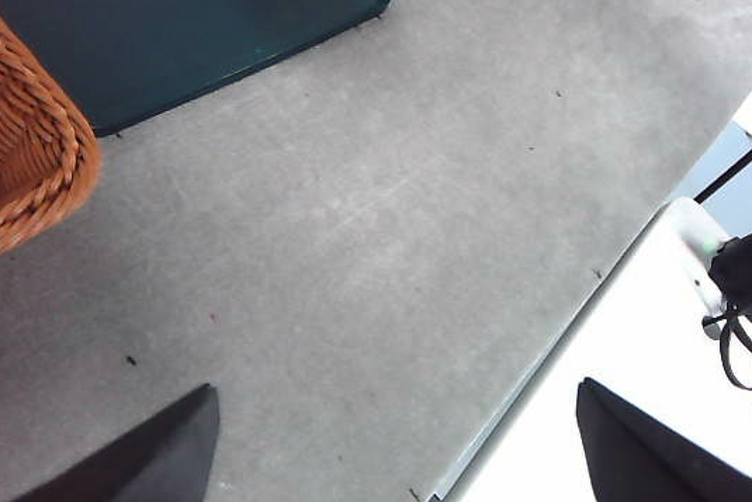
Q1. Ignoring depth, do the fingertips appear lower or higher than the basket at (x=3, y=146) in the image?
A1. lower

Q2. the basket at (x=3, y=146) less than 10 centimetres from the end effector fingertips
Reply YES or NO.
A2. NO

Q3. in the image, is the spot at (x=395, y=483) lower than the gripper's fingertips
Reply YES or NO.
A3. YES

